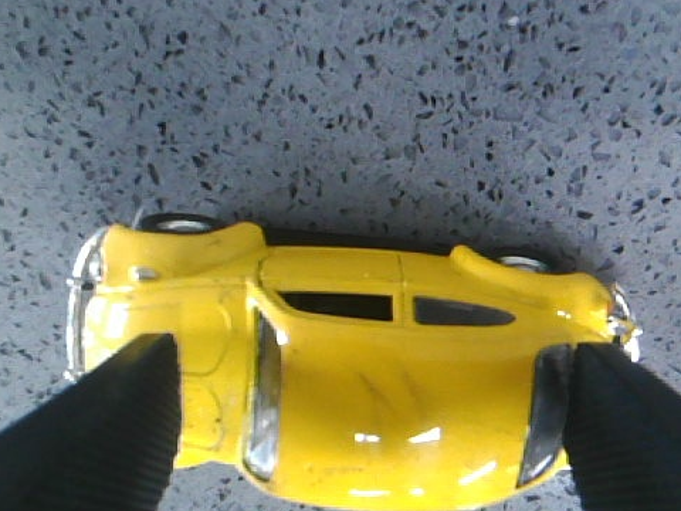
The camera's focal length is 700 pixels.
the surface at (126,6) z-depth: 0.140 metres
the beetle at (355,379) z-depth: 0.118 metres
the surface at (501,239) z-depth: 0.147 metres
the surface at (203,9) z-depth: 0.139 metres
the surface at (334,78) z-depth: 0.141 metres
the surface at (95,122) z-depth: 0.147 metres
